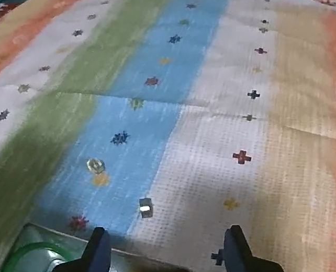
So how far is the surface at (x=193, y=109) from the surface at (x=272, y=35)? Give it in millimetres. around 241 mm
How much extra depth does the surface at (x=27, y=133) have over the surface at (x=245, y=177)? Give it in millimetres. around 70 mm
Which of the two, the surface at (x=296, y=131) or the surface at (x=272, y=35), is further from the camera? the surface at (x=272, y=35)
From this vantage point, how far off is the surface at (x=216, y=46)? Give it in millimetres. around 503 mm
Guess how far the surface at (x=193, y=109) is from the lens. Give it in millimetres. around 399 mm
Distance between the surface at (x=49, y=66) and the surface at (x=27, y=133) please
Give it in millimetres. around 155 mm
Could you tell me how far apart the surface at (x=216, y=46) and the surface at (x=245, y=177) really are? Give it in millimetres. around 258 mm
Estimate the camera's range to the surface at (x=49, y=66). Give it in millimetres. around 501 mm
